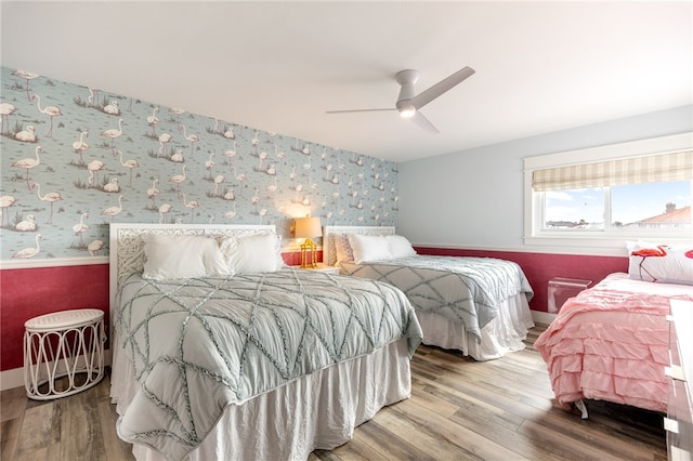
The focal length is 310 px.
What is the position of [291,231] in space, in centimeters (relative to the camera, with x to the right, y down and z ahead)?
(-68, 1, 380)

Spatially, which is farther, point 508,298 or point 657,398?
point 508,298

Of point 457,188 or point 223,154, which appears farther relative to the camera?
point 457,188

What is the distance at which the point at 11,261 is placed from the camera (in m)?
2.19

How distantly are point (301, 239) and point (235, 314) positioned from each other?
252 cm

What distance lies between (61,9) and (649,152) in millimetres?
4758

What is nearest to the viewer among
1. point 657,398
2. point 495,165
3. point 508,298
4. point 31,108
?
point 657,398

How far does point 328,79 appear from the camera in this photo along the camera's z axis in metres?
2.33

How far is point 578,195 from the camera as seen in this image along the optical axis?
11.9 ft

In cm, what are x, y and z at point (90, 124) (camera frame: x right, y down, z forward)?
(-210, -86, 250)

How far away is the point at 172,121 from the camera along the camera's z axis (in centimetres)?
292

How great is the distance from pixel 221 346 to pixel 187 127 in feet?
8.34

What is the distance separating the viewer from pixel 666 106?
2.89 meters

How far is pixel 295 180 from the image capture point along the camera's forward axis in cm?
384

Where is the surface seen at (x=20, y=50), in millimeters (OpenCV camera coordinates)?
(-2129, -1176, 1990)

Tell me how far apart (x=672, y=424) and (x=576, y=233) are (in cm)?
327

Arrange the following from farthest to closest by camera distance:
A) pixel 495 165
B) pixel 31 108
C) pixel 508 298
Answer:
1. pixel 495 165
2. pixel 508 298
3. pixel 31 108

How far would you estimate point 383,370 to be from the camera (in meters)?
2.01

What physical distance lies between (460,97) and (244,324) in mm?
2502

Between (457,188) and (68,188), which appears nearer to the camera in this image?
(68,188)

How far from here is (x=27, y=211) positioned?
2252 millimetres

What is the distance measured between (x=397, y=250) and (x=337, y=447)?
281cm

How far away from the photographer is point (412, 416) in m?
1.89
